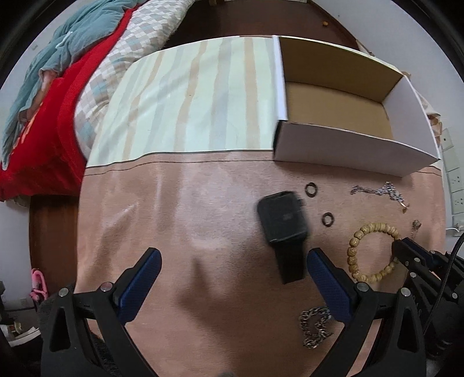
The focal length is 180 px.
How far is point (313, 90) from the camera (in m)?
0.177
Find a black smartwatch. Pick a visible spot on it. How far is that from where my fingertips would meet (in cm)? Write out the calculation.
Where the fingertips would meet: at (233, 243), depth ≈ 13.1 cm
Black smartwatch: at (283, 225), depth ≈ 11.3 cm
Ahead = object depth − fingertip depth = 11.3 − 13.1 = -1.8 cm
Right of the fingertips ≈ 3.3 cm
Down from the fingertips ≈ -1.6 cm
Distance = √(ahead² + right² + down²) = √((-1.8)² + 3.3² + (-1.6)²) = 4.1 cm
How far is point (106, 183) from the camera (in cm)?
18.5
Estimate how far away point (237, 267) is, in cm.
15.3
